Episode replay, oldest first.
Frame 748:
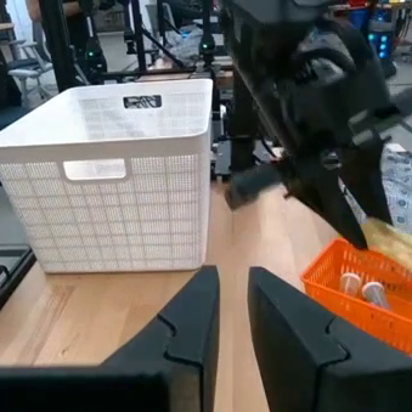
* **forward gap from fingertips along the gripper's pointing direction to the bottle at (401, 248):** 17.6 cm.
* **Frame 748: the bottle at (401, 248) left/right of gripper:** Right.
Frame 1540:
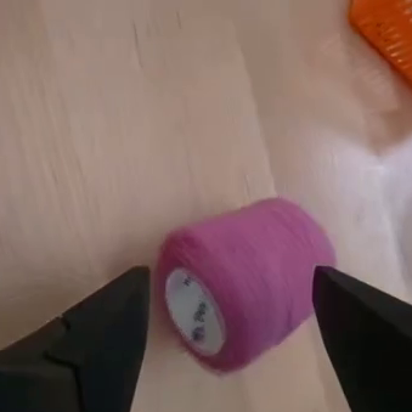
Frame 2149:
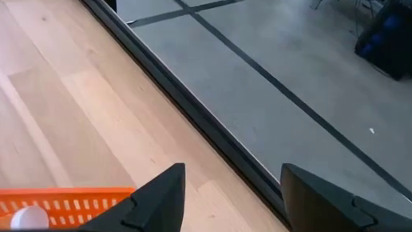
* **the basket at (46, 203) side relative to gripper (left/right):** Left.
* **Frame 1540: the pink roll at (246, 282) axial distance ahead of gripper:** 0.6 cm.
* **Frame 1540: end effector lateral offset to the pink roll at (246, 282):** 0.3 cm right.
